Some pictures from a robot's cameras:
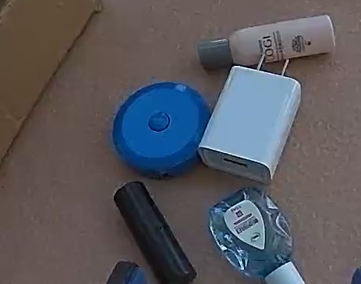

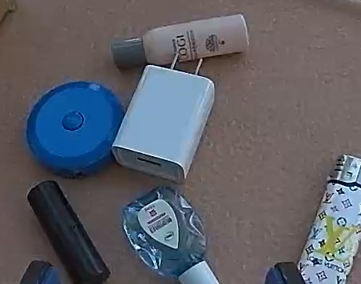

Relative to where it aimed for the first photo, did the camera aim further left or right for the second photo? right
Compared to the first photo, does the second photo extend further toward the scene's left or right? right
